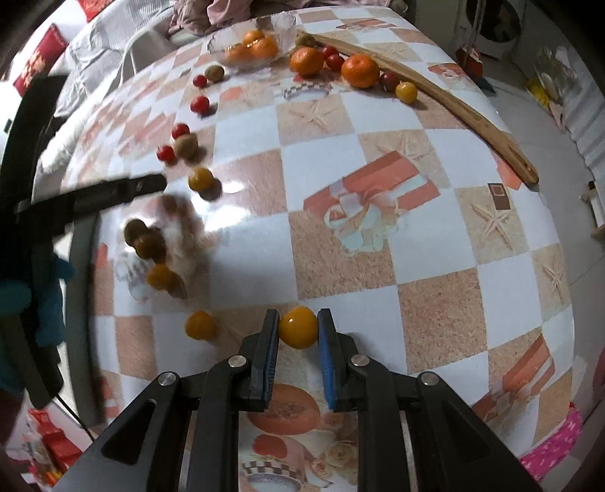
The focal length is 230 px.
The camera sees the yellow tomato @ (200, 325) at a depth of 14.7 centimeters.
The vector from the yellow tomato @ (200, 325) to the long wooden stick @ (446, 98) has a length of 29.9 centimeters.
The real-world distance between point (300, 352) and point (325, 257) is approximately 6.7 centimeters.
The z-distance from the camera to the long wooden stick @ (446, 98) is 15.5 centimeters.
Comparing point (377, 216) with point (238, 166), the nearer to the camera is point (377, 216).
